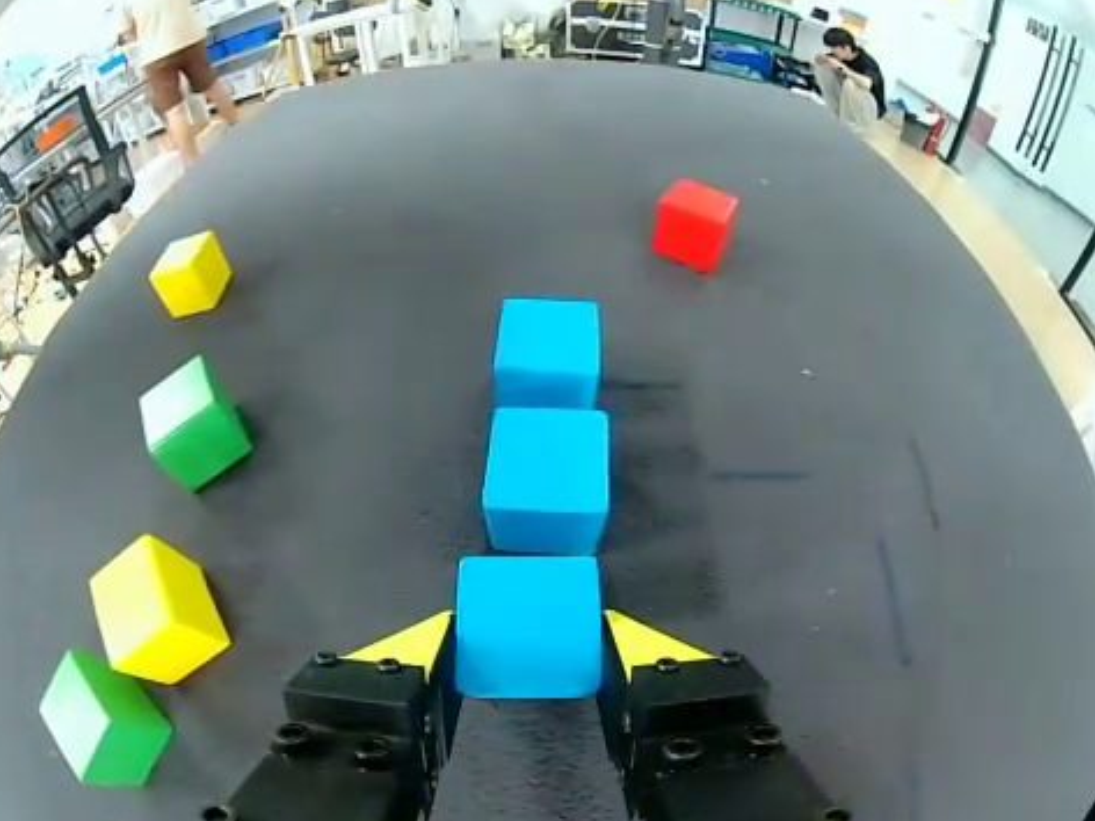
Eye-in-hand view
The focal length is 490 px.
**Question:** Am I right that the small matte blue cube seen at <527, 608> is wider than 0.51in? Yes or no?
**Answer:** Yes

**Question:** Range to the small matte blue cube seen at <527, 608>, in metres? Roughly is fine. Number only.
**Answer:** 0.09

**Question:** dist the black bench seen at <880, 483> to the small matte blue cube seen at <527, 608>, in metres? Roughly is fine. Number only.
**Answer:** 0.14

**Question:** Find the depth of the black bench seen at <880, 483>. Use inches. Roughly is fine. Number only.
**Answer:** 6

